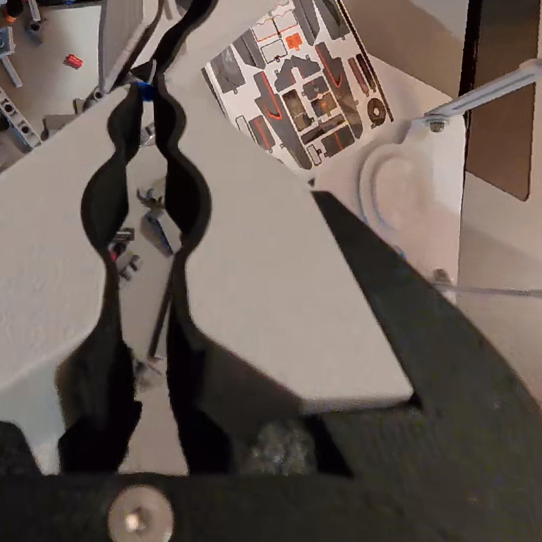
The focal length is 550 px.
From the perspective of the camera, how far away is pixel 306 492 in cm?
6.0

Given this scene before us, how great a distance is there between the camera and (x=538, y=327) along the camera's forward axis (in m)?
0.620

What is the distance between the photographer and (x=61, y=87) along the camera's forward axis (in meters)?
0.313

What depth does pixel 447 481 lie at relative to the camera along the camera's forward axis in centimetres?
6.8

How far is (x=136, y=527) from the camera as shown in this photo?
5.8 cm

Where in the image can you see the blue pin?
[147,88]

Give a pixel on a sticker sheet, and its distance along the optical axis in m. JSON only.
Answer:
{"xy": [300, 86], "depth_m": 0.433}

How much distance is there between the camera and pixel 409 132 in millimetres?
501

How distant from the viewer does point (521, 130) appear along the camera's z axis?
0.619 m
